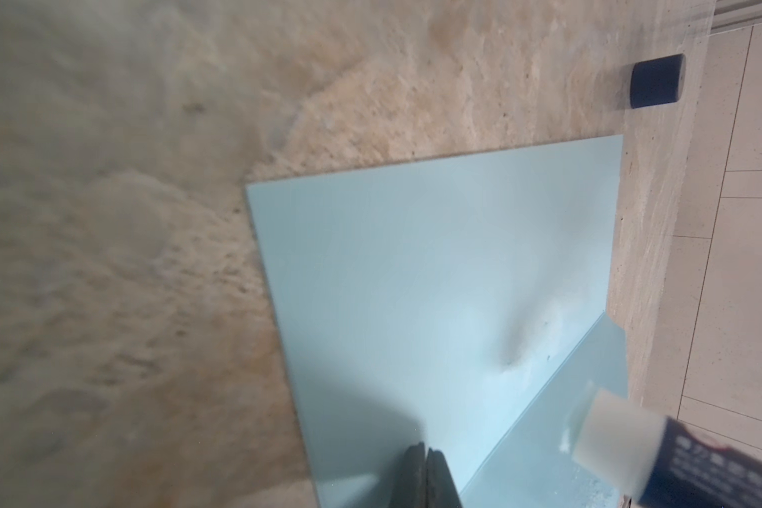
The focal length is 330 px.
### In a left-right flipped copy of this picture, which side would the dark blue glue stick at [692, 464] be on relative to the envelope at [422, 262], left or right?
left

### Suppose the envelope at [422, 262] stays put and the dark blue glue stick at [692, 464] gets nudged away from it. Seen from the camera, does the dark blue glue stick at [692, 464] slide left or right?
right

